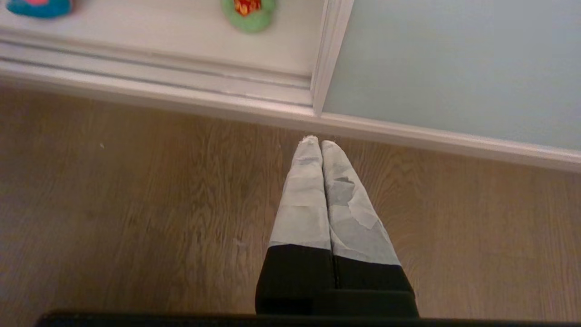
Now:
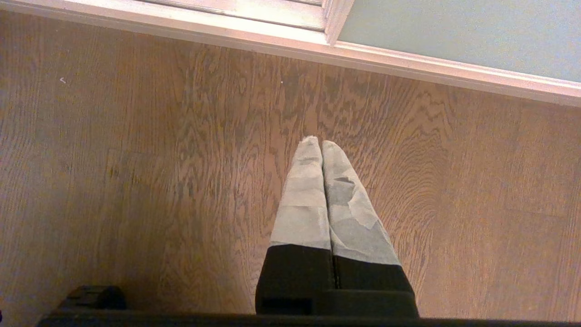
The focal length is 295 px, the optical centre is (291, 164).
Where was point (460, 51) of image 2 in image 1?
[414, 117]
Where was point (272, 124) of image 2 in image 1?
[271, 180]
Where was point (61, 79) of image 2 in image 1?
[100, 144]
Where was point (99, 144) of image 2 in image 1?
[123, 196]
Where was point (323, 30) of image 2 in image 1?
[311, 105]
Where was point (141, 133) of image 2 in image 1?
[160, 187]
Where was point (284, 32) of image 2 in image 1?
[282, 107]
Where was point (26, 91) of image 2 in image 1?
[70, 153]
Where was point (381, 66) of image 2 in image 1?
[359, 133]
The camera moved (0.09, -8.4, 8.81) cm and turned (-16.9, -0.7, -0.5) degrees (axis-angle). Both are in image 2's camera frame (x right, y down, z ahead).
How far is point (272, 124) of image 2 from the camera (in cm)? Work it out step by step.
In image 1: (271, 180)
Lens distortion: small
With the camera's turn undone = (271, 180) rotated by (16.9, 0.7, 0.5) degrees = (274, 91)
Parallax in y = 91 − 124 = -33 px
Pixels from centre = 91 − 164 = -73 px
Depth = (focal length × move down − pixels from centre × move ahead) ÷ parallax = (295 × (-8.4) − (-73) × 8.81) ÷ (-33) = (-2478 − (-643.13)) ÷ (-33) = -1834.87 ÷ (-33) = 55.6 cm
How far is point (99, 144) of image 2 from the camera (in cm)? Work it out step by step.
In image 1: (123, 196)
Lens distortion: small
With the camera's turn undone = (123, 196) rotated by (16.9, 0.7, 0.5) degrees = (126, 107)
Parallax in y = 107 − 144 = -37 px
Pixels from centre = 107 − 164 = -57 px
Depth = (focal length × move down − pixels from centre × move ahead) ÷ parallax = (295 × (-8.4) − (-57) × 8.81) ÷ (-37) = (-2478 − (-502.17)) ÷ (-37) = -1975.83 ÷ (-37) = 53.4 cm
